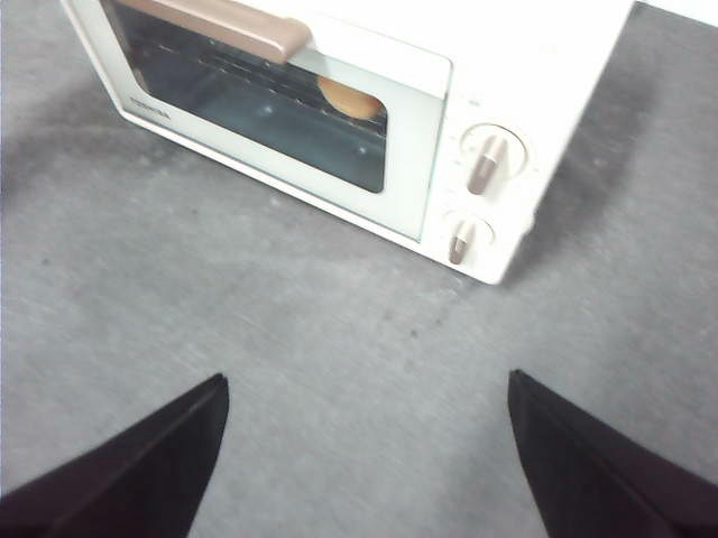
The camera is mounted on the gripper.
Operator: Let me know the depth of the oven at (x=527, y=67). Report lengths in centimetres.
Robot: 23.5
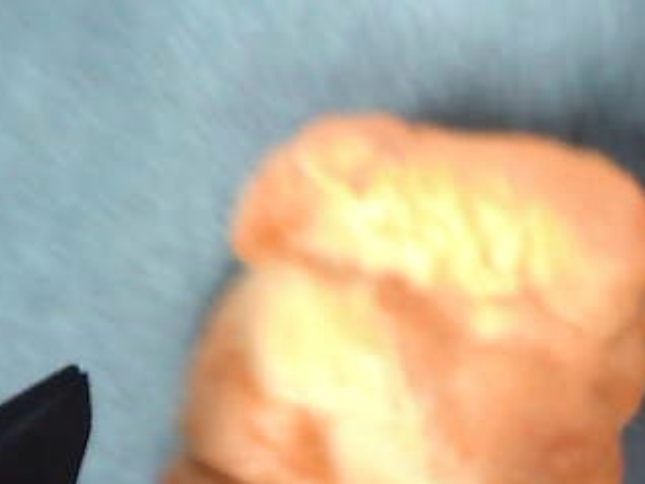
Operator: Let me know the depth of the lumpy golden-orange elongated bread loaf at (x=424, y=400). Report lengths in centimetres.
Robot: 10.5
